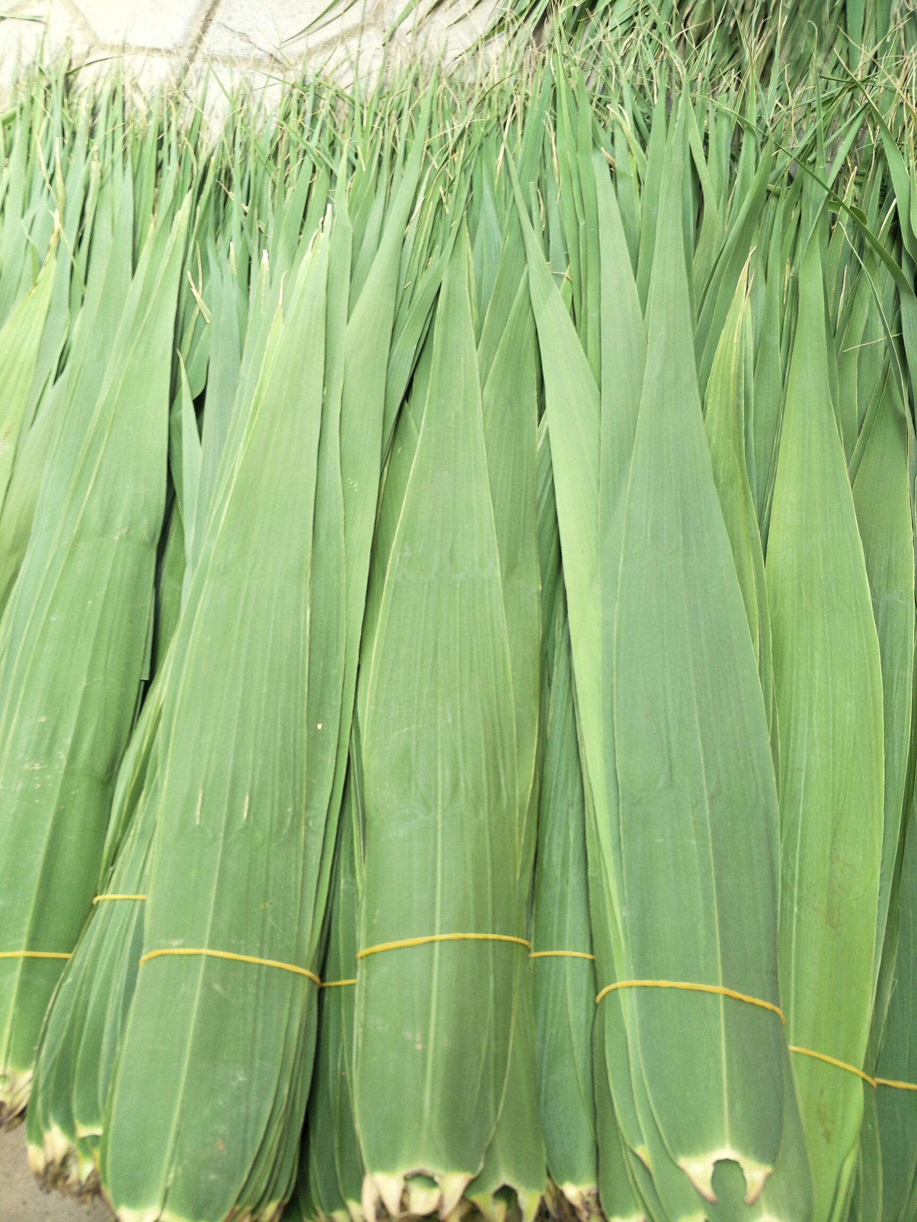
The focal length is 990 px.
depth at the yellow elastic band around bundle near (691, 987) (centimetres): 48.4
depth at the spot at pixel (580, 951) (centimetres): 55.0
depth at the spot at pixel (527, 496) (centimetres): 63.2
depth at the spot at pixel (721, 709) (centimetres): 53.8
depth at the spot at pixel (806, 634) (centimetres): 59.0
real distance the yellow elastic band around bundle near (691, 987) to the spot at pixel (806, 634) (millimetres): 221
